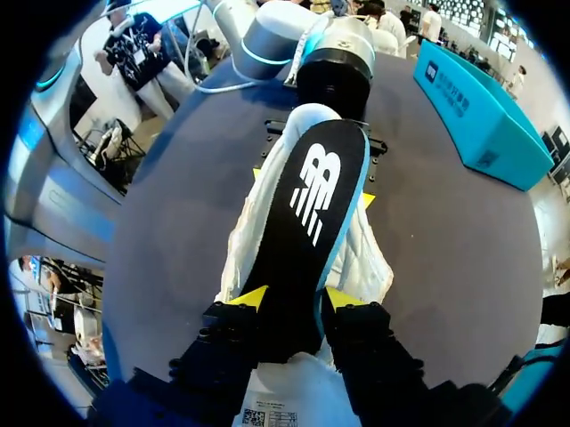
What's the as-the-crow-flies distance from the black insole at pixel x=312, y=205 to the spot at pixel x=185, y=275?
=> Around 18.6 centimeters.
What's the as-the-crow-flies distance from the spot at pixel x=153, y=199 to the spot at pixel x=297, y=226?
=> Around 27.6 centimeters.
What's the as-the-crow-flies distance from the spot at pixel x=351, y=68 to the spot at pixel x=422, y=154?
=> Around 20.3 centimeters.
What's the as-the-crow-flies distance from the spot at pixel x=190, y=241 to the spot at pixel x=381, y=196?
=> Around 24.9 centimeters.
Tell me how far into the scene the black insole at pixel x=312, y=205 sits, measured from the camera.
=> About 11.5 centimeters from the camera.
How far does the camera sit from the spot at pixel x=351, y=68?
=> I'd estimate 11.0 centimeters.
